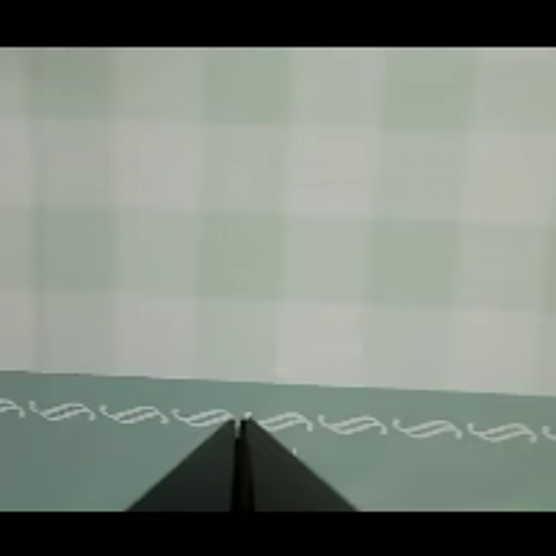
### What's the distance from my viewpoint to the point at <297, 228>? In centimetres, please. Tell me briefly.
Estimated at 30.4 centimetres.

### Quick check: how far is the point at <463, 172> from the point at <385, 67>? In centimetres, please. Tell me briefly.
6.0 centimetres or so.

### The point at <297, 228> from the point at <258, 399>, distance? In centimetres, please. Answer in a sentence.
That's roughly 8.7 centimetres.

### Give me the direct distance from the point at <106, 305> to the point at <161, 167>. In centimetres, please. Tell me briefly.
Close to 7.2 centimetres.

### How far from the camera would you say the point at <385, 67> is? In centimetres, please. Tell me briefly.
29.5 centimetres, roughly.

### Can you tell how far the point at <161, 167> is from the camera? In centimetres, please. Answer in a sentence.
I'd say 29.8 centimetres.

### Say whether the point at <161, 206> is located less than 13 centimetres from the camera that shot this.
no

